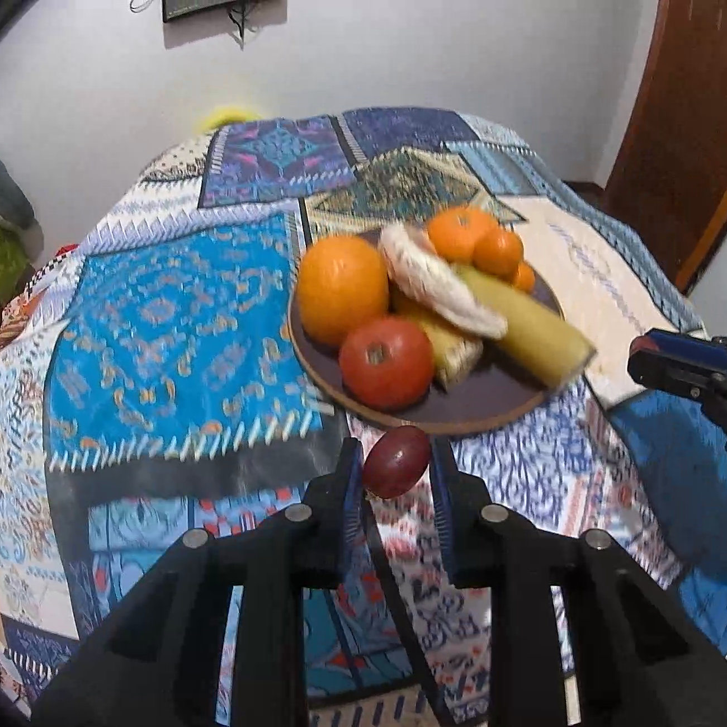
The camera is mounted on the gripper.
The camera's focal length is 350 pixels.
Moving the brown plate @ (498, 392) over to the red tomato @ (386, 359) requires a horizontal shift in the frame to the left.
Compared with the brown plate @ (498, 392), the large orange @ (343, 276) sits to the left in the photo.
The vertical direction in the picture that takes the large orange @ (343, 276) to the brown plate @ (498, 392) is down.
